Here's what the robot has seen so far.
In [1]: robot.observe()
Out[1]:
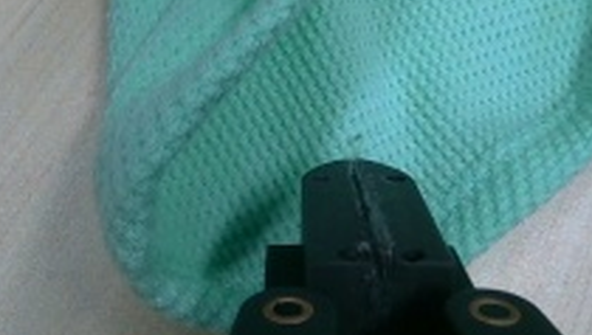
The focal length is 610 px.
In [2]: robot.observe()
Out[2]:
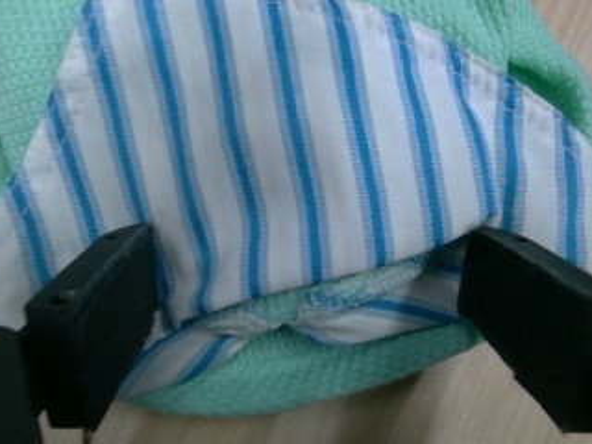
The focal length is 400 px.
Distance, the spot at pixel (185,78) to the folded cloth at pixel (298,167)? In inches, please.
approximately 1.2 inches
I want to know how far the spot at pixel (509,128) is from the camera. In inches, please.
approximately 3.5 inches
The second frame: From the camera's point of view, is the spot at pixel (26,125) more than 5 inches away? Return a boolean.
false
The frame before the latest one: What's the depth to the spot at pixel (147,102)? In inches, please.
approximately 3.8 inches
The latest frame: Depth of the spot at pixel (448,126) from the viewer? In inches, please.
approximately 3.4 inches
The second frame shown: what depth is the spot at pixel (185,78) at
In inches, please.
approximately 3.3 inches
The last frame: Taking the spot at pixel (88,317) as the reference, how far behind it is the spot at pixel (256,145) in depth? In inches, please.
approximately 1.0 inches
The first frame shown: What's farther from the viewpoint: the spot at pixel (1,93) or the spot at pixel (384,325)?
the spot at pixel (1,93)
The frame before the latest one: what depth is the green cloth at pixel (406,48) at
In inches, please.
approximately 4.3 inches
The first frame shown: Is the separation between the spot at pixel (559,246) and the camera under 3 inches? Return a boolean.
false
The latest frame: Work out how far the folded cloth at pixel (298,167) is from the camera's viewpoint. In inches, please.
approximately 3.3 inches
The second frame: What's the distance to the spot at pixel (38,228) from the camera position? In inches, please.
approximately 3.4 inches
